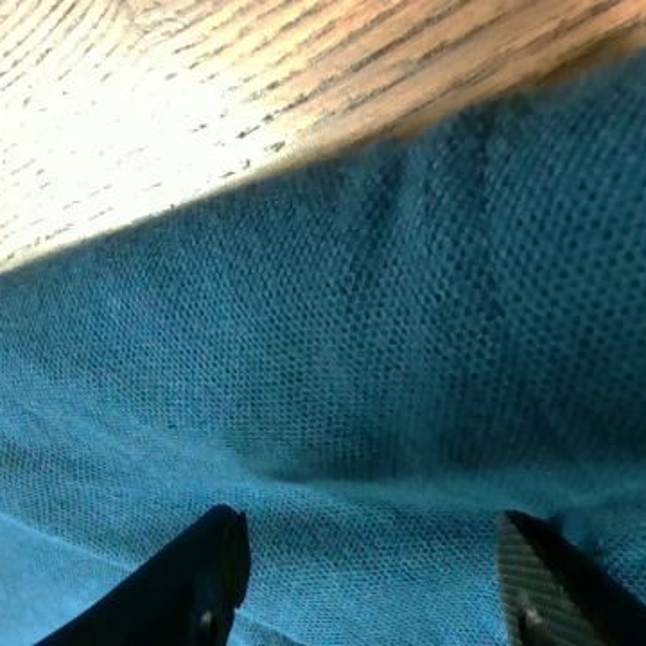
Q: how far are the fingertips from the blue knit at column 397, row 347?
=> 3.3 centimeters
